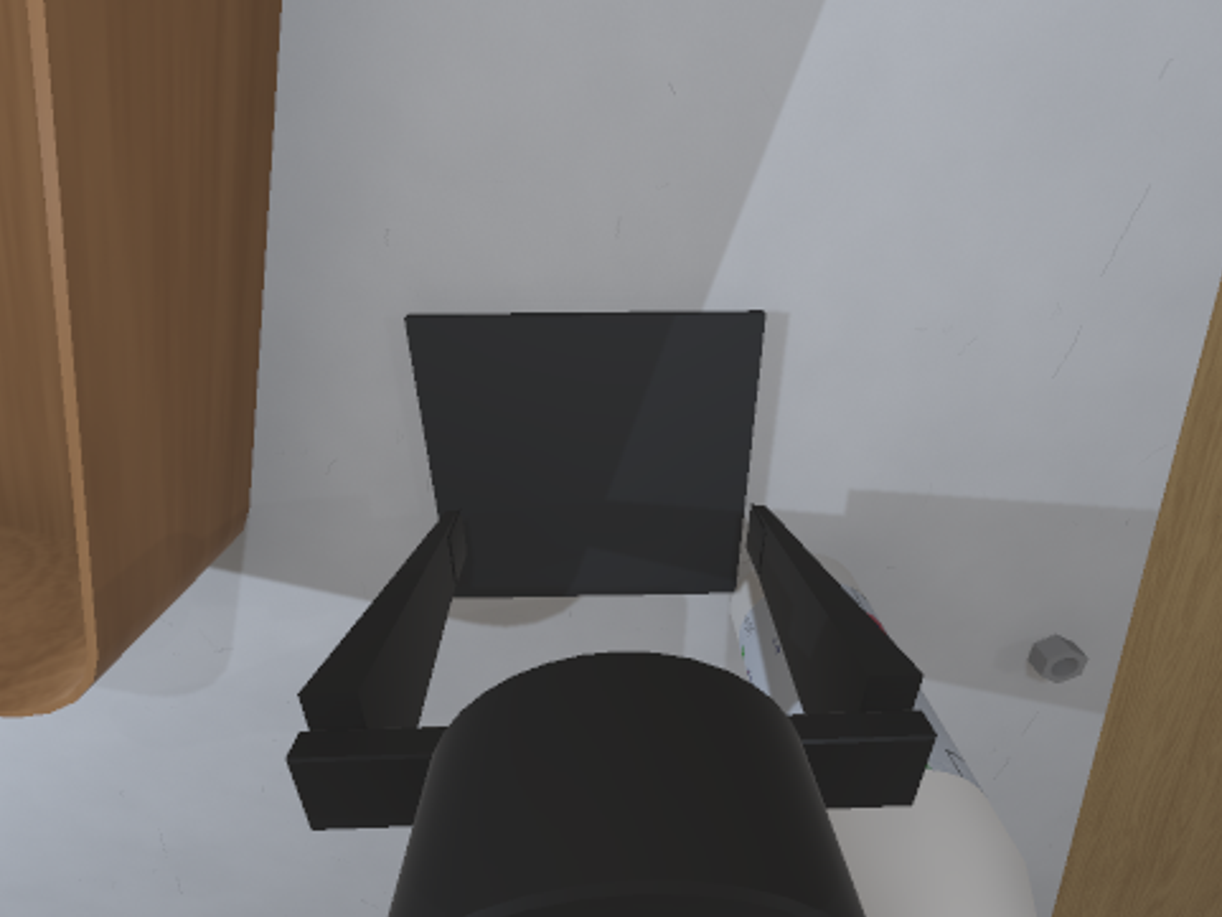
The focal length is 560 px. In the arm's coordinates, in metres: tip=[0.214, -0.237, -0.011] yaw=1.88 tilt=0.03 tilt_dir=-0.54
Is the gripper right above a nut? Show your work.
Nut: at (1060, 666)
Where the gripper would land: (607, 502)
Gap right in the image: about 0.183 m
Gap up in the image: about -0.081 m
Image right, in the arm's axes = (cos(yaw), sin(yaw)) = (cos(1.88), sin(1.88)) = (-0.304, 0.953)
Image up, in the arm's axes = (-sin(yaw), cos(yaw)) = (-0.953, -0.304)
Move = gap right * image right + gap up * image up = 0.183 * (-0.304, 0.953) + (-0.081) * (-0.953, -0.304) = (0.022, 0.199) m
Goal = tip + move = (0.214, -0.237) + (0.022, 0.199) = (0.236, -0.038) m
Length of the move = sqrt(0.022^2 + 0.199^2) = 0.200 m
Lined up (within 0.02 m)? 0.200 >= 0.02, so no
